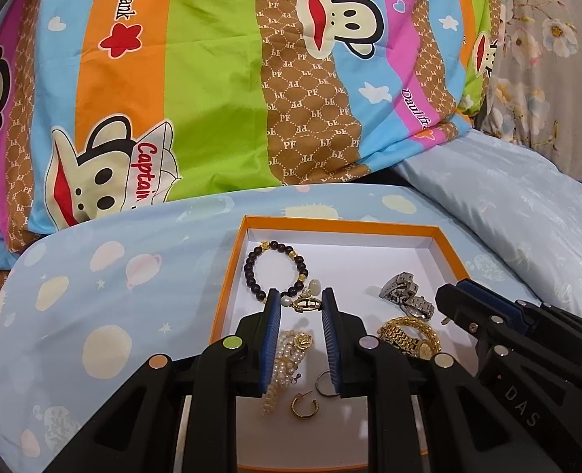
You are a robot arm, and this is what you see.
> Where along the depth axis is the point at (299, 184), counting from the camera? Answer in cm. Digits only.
35.6
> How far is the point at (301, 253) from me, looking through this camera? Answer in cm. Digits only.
24.0
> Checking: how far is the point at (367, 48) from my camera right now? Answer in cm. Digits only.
36.5
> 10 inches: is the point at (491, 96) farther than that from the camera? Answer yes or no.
Yes
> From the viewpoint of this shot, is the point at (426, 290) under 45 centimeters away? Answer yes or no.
Yes
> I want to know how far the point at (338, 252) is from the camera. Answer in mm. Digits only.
245
